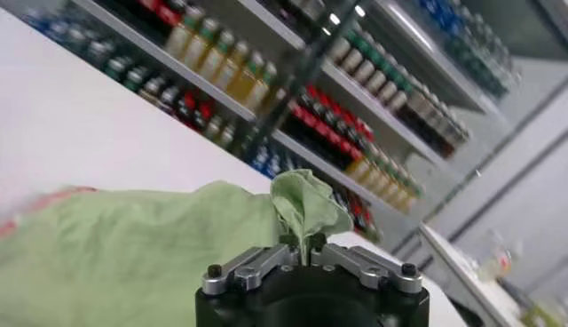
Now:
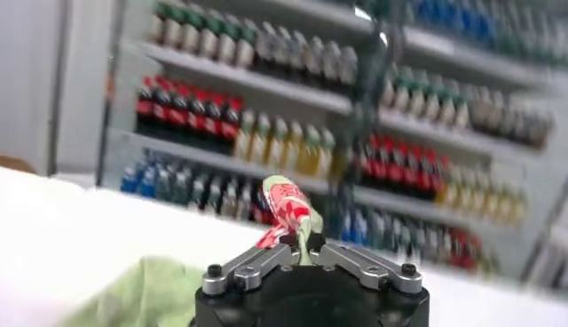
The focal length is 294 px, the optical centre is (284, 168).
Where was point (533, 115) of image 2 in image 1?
[455, 124]
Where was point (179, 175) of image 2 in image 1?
[97, 44]
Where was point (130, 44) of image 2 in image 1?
out of view
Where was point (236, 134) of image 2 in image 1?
[175, 25]
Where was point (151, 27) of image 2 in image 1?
out of view
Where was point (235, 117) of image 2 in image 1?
[180, 5]
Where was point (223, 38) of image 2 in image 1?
out of view
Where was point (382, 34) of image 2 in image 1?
out of view
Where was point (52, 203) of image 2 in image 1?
out of view
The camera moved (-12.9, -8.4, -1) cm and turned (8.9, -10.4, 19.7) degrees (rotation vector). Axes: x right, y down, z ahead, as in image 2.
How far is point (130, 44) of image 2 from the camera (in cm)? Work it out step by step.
In image 1: out of view, so can't triangulate
Depth by eye ≈ 111.6 cm
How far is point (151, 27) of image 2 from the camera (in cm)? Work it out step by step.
In image 1: out of view, so can't triangulate
Depth by eye ≈ 113.9 cm
